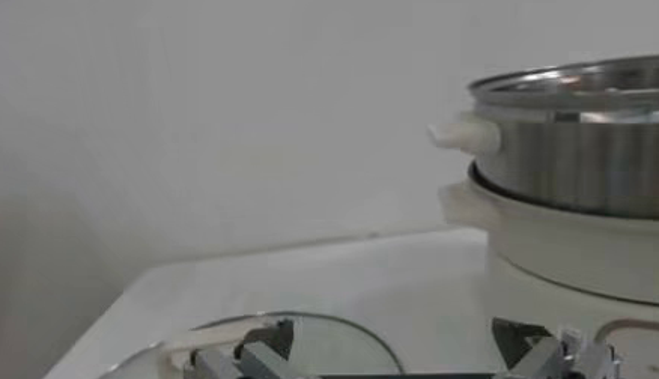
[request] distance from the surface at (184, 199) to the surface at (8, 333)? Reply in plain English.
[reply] 13.9 in or so.
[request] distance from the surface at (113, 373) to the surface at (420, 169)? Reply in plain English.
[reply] 17.4 in or so.
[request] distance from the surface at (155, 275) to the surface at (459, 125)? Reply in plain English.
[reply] 19.3 in or so.
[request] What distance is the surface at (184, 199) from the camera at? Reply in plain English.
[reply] Roughly 27.9 in from the viewpoint.
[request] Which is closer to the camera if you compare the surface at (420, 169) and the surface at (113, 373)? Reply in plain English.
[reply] The closer one is the surface at (113, 373).
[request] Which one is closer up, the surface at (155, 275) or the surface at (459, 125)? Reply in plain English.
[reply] The closer one is the surface at (459, 125).
